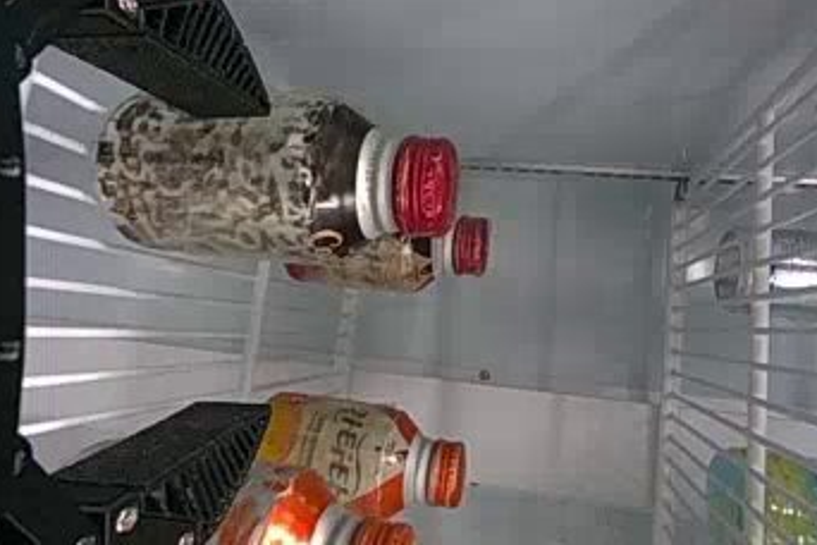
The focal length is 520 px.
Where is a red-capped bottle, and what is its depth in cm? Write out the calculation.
Pixel: (285, 185)
Edge pixels: (98, 168), (458, 183)
Span in the image = √((458 - 98)² + (183 - 168)²) = 360 px
Physical span ≈ 13.0 cm
Depth = focal length × physical span / span in the image = 520 × 13.0 / 360 = 18.8 cm
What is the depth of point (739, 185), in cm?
29.4
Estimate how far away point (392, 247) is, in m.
0.31
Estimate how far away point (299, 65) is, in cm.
30.6
